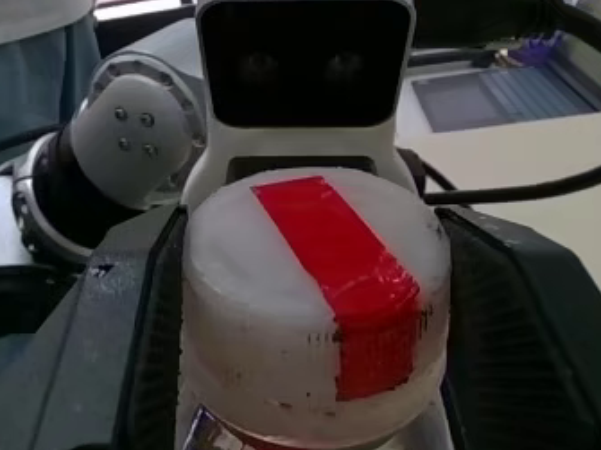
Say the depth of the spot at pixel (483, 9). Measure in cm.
15.0cm
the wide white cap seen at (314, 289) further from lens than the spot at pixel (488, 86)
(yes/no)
No
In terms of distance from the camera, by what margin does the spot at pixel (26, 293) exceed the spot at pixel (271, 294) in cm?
22.6cm
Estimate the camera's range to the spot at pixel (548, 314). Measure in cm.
7.3cm
